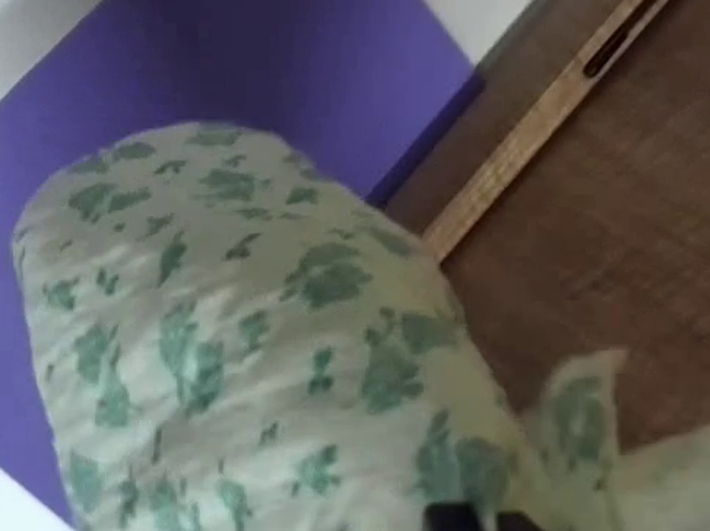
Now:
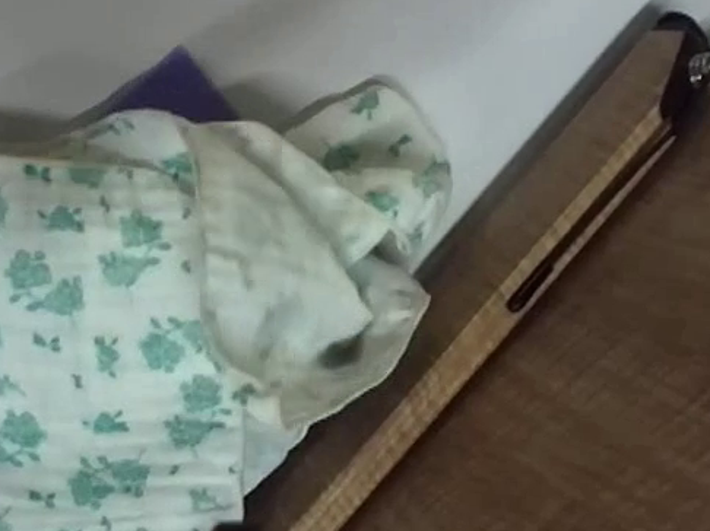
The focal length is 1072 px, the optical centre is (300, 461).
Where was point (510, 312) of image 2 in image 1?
[586, 78]
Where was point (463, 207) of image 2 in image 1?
out of view
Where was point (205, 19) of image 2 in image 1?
out of view
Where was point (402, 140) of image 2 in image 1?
out of view
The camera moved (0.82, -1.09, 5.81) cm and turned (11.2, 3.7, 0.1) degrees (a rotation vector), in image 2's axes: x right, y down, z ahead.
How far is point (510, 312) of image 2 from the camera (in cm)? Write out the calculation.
Match in image 1: (586, 78)
Lens distortion: small
Without the rotation = (586, 78) rotated by (-11.2, -3.7, -0.1) degrees = (501, 305)
Parallax in x = 501 - 510 = -9 px, too small to triangulate
Estimated depth ≈ 35.2 cm
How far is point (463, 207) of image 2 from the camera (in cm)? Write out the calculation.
Match in image 1: out of view, so can't triangulate
Estimated depth ≈ 40.6 cm
